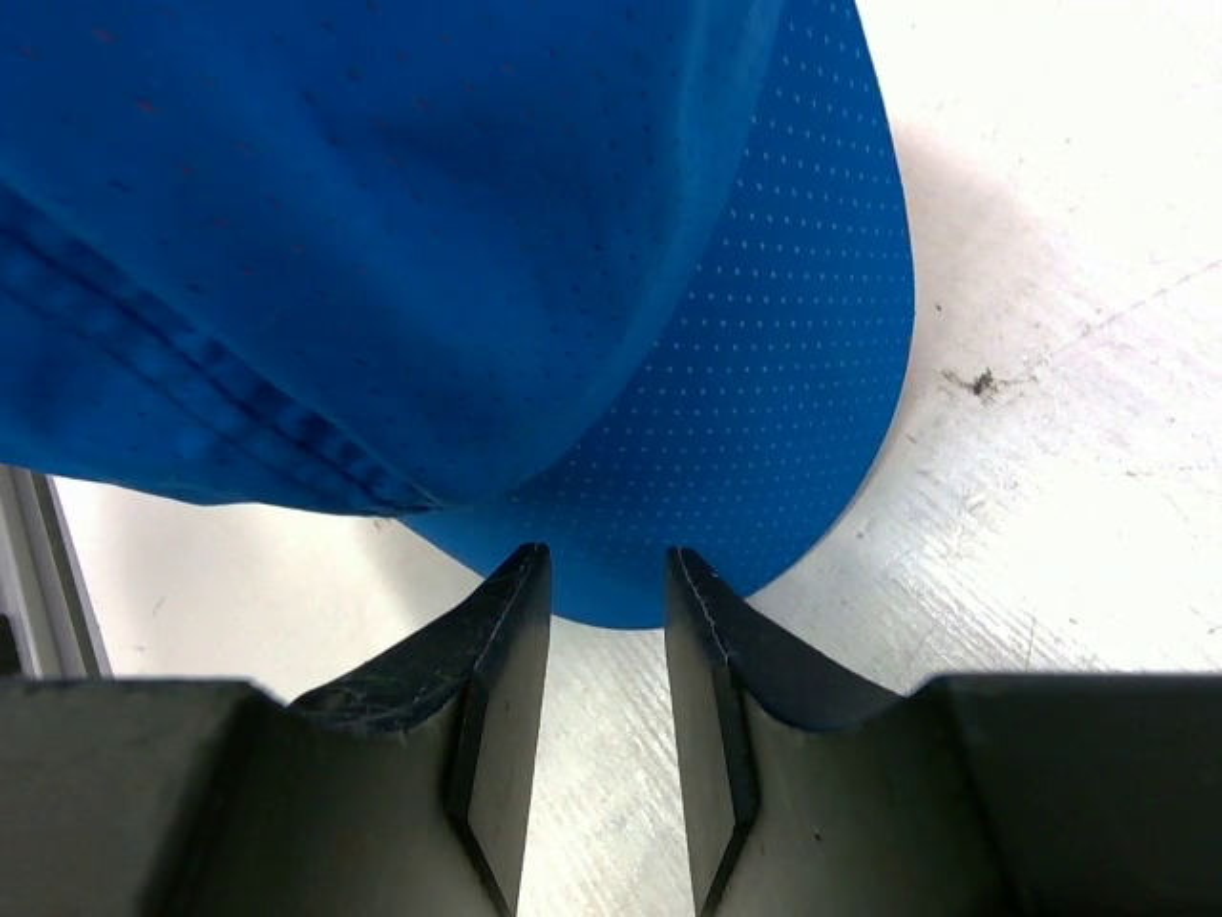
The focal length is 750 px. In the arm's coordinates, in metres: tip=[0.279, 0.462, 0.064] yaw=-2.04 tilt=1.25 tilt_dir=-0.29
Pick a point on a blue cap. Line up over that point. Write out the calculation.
Blue cap: pixel (503, 276)
Going straight down, the gripper lands at: (592, 550)
Error right in the image ≈ 0.026 m, ignoring height (the point only appears left of the landing spot because of the viewpoint)
Error up in the image ≈ 0.018 m
Image right, in the arm's axes = (cos(yaw), sin(yaw)) = (cos(-2.04), sin(-2.04)) = (-0.452, -0.892)
Image up, in the arm's axes = (-sin(yaw), cos(yaw)) = (0.892, -0.452)
Move = error right × image right + error up × image up = 0.026 × (-0.452, -0.892) + 0.018 × (0.892, -0.452) = (0.004, -0.031) m
New position = tip + move = (0.279, 0.462) + (0.004, -0.031) = (0.283, 0.431) m
Length of the move = √(0.004² + (-0.031)²) = 0.031 m
Lined up already (within 0.02 m)? 0.031 ≥ 0.02, so no
